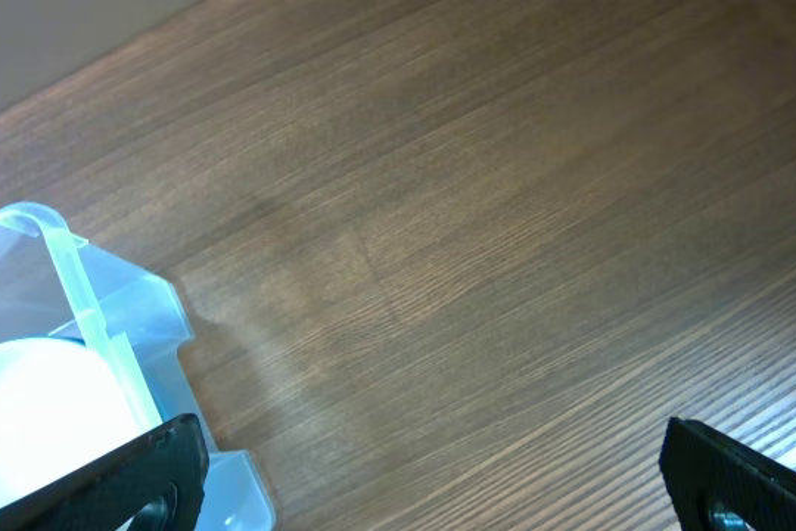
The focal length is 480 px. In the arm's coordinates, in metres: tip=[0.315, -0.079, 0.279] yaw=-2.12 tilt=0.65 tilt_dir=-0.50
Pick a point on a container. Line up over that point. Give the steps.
Container: pixel (71, 301)
Going straight down, the gripper lands at: (459, 388)
Offset right in the picture ≈ -0.224 m
Offset up in the picture ≈ 0.050 m
Picture right, in the arm's axes = (cos(yaw), sin(yaw)) = (cos(-2.12), sin(-2.12)) = (-0.522, -0.853)
Picture up, in the arm's axes = (-sin(yaw), cos(yaw)) = (0.853, -0.522)
Move = offset right * picture right + offset up * picture up = -0.224 * (-0.522, -0.853) + 0.050 * (0.853, -0.522) = (0.160, 0.165) m
Target = tip + move = (0.315, -0.079) + (0.160, 0.165) = (0.475, 0.086) m
Length of the move = sqrt(0.160^2 + 0.165^2) = 0.230 m
Lined up already (within 0.02 m)? 0.230 >= 0.02, so no
